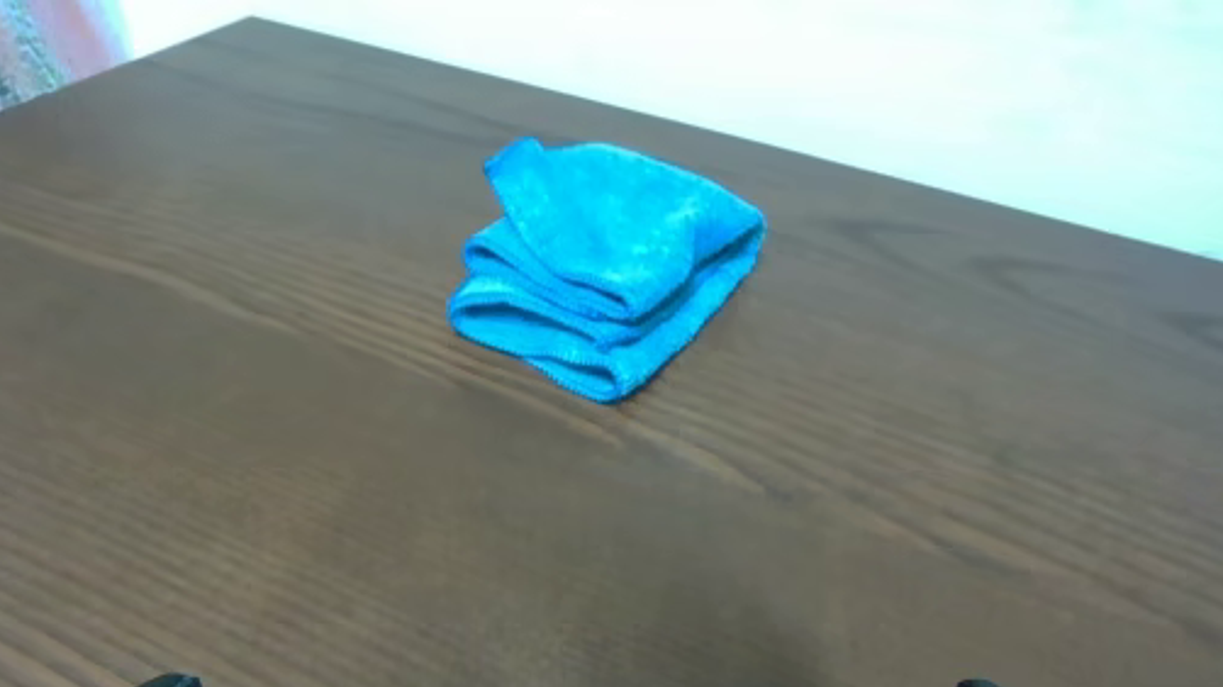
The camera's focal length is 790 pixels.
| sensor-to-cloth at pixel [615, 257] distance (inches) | 14.7 |
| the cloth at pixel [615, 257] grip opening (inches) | 4.5 |
